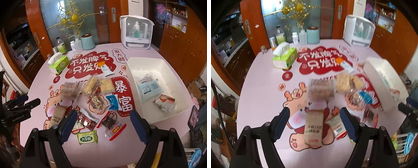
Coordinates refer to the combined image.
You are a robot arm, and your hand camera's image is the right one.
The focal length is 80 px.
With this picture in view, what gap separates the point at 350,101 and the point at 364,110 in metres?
0.08

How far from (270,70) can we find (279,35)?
1.005ft

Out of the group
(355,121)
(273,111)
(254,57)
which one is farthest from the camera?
(254,57)

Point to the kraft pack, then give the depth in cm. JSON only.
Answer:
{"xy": [314, 126], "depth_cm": 23.8}

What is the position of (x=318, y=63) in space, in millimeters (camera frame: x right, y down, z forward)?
(24, -132, 432)

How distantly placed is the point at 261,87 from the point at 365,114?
496mm

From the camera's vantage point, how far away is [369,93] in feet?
1.07

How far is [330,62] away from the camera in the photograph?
0.44 meters

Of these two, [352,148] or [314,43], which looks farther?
[314,43]

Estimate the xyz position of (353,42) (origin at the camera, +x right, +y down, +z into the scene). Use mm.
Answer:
(355, -396, 557)

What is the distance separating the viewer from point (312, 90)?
0.947 feet

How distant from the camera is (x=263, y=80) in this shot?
1.208 ft

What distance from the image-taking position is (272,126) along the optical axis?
0.07 m

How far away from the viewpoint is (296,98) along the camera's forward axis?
31.4 cm

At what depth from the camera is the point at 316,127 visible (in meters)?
0.24

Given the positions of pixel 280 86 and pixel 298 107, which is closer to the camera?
pixel 298 107

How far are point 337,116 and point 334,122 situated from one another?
0.080ft

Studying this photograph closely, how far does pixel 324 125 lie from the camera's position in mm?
254
